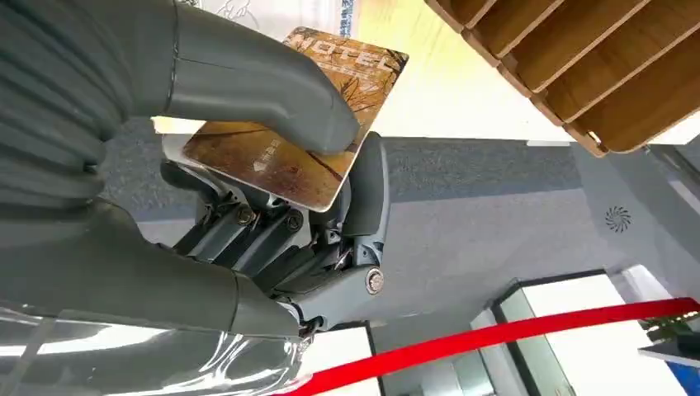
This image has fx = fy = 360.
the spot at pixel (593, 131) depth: 206 mm
